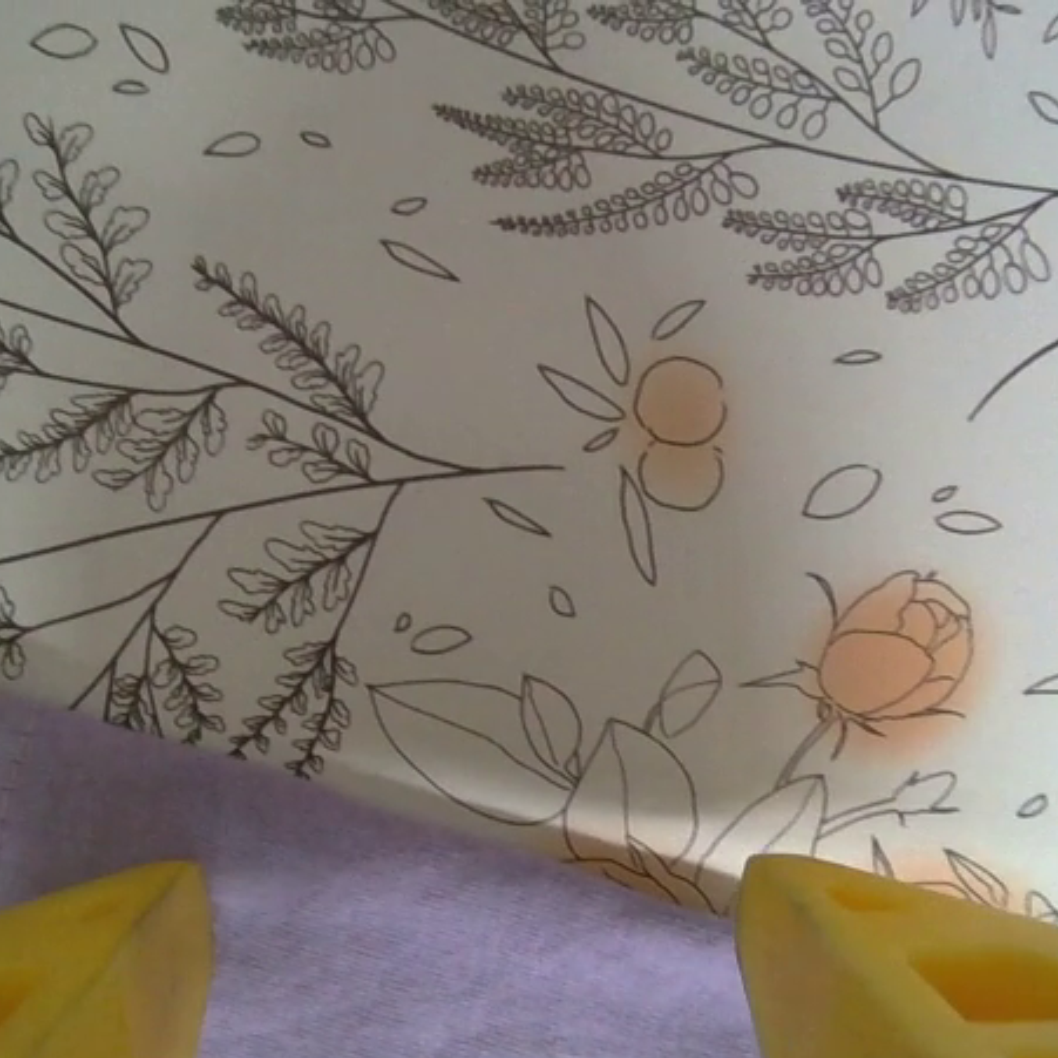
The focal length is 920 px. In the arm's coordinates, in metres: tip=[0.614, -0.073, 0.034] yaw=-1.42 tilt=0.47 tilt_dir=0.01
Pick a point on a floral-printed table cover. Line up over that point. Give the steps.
Floral-printed table cover: pixel (608, 435)
Where the gripper would land: (469, 870)
Error right in the picture: about 0.017 m
Error up in the picture: about 0.049 m
Picture right, in the arm's axes = (cos(yaw), sin(yaw)) = (cos(-1.42), sin(-1.42)) = (0.150, -0.989)
Picture up, in the arm's axes = (-sin(yaw), cos(yaw)) = (0.989, 0.150)
Move = error right * picture right + error up * picture up = 0.017 * (0.150, -0.989) + 0.049 * (0.989, 0.150) = (0.051, -0.009) m
New position = tip + move = (0.614, -0.073) + (0.051, -0.009) = (0.665, -0.082) m
Distance to move = sqrt(0.051^2 + (-0.009)^2) = 0.052 m
Already lined up (within 0.02 m)? 0.052 >= 0.02, so no
